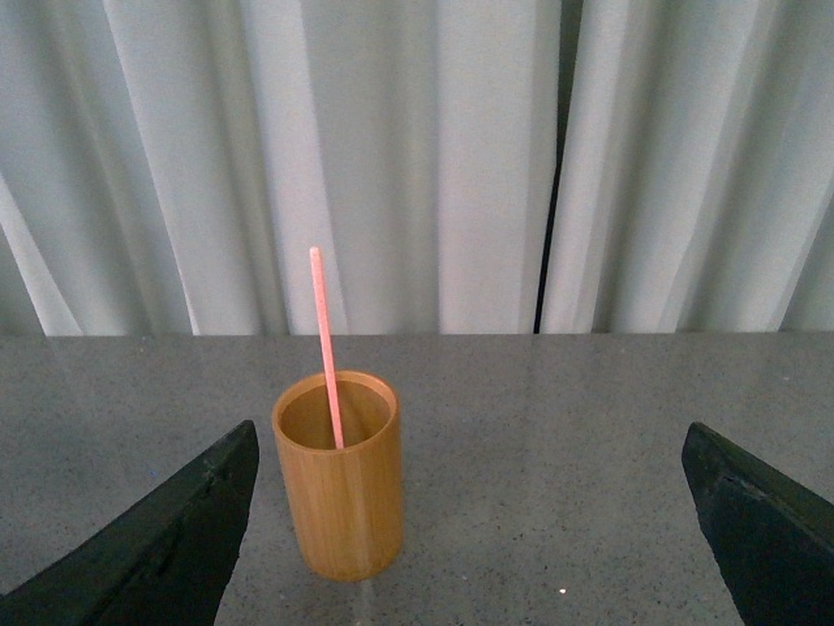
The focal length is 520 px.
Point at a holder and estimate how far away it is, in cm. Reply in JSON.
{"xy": [338, 476], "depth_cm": 30.9}
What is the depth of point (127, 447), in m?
0.48
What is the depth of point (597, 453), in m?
0.47
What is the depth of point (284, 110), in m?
0.51
